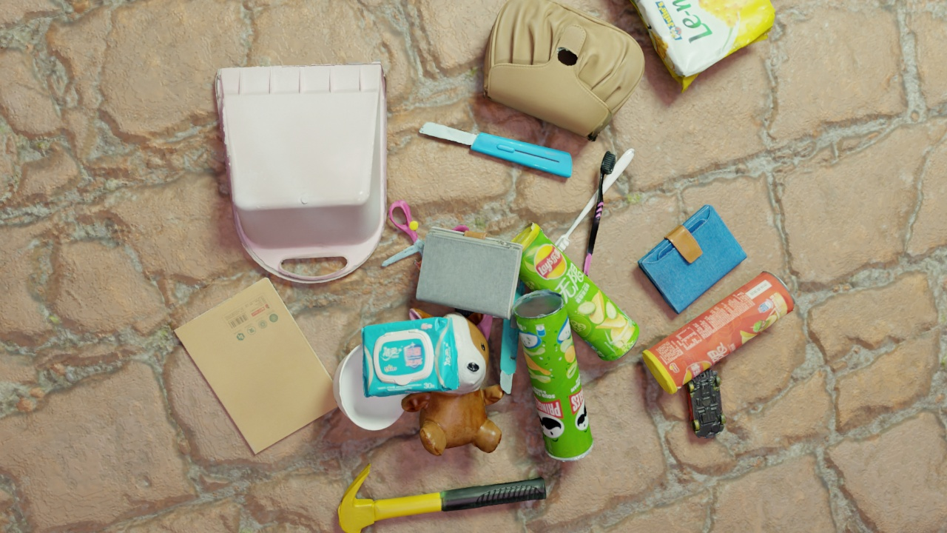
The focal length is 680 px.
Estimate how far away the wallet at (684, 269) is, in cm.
97.1
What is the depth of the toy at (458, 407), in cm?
91.8
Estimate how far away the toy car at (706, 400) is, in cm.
100.0
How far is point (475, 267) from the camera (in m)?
0.884
